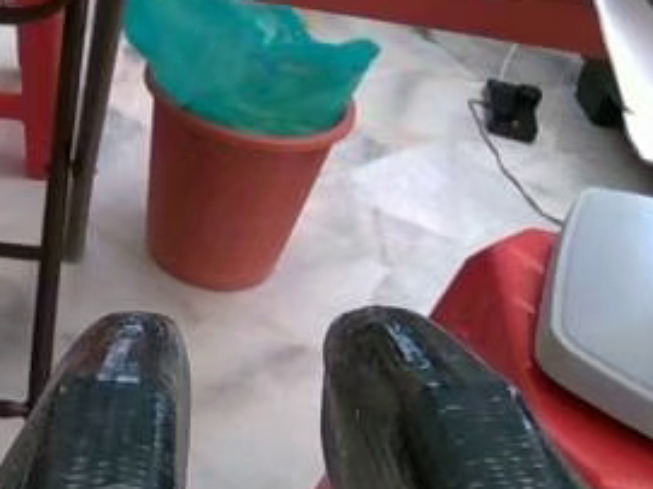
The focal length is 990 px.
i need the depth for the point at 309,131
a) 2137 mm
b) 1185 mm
b
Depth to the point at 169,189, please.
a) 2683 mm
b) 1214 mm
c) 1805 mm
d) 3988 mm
b
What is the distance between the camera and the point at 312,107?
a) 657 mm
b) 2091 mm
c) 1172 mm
c
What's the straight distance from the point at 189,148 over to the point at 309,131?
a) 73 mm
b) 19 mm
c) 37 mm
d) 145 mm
d
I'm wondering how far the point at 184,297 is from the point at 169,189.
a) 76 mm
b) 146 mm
b
